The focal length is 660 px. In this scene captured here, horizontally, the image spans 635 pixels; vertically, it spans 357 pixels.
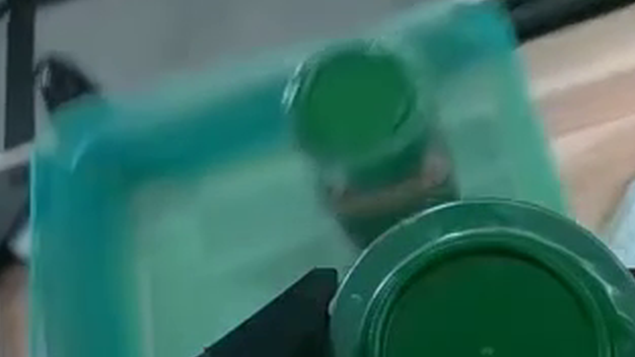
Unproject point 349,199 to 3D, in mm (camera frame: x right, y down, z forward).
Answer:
(11, 7, 207)

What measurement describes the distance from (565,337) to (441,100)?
0.229 metres

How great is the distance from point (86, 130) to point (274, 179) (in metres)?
0.082

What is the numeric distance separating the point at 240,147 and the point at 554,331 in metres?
0.241

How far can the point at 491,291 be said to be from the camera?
87 millimetres

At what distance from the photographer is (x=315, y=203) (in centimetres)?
30.3

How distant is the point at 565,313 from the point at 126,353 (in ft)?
0.804

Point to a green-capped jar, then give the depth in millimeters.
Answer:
(489,349), 84 millimeters

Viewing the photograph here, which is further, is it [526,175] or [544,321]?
[526,175]

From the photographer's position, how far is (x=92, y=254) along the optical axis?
29.4 centimetres

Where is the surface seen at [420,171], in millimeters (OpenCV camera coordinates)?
(32, -2, 197)

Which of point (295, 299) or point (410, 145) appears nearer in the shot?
point (295, 299)

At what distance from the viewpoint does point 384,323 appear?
0.290 ft

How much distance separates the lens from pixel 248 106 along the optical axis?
29.0cm

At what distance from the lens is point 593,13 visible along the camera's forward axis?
0.300m

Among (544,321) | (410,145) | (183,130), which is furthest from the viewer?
(183,130)

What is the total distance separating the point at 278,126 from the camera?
30.6 centimetres

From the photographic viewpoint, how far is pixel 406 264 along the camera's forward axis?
0.300 feet
